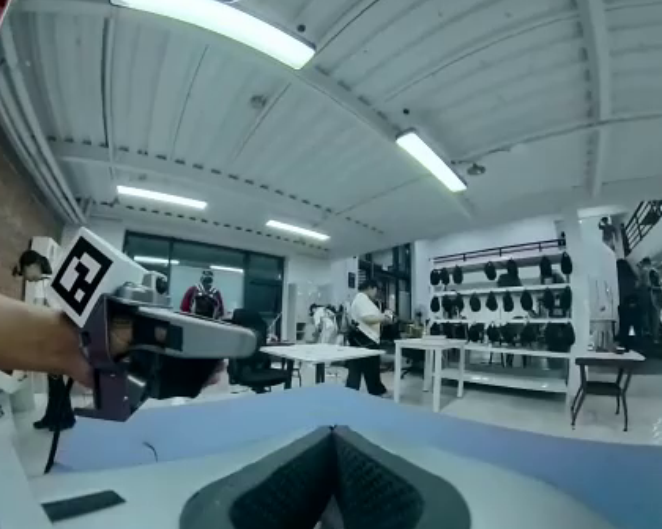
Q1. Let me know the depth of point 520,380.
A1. approx. 233.2 centimetres

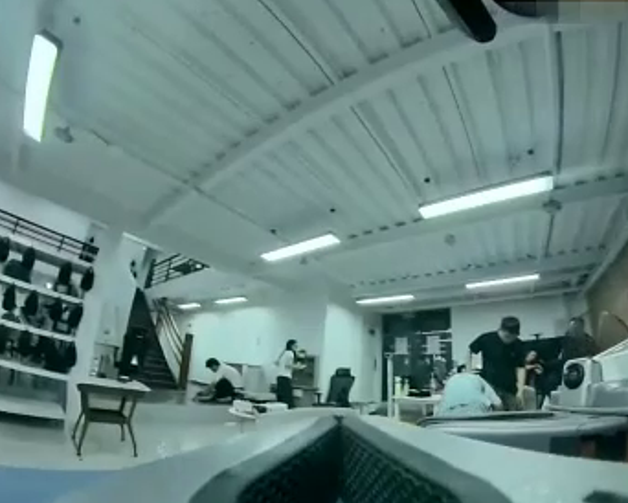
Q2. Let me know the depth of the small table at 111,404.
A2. approx. 235.7 centimetres

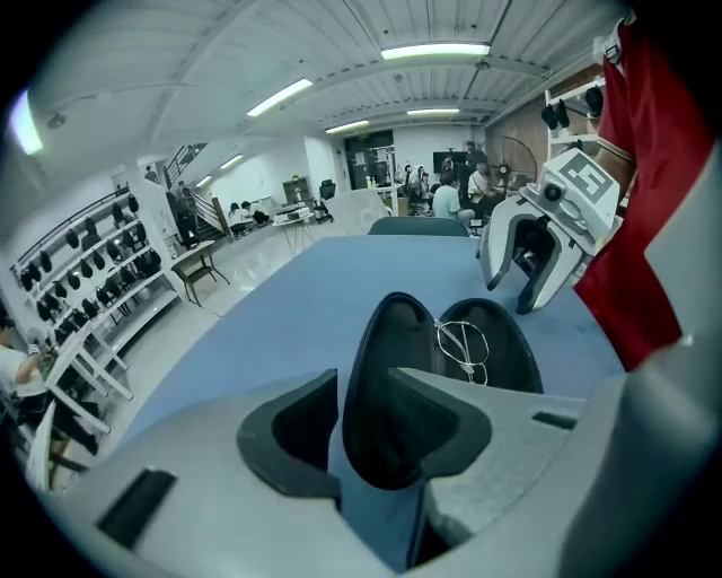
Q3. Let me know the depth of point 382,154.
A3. approx. 433.8 centimetres

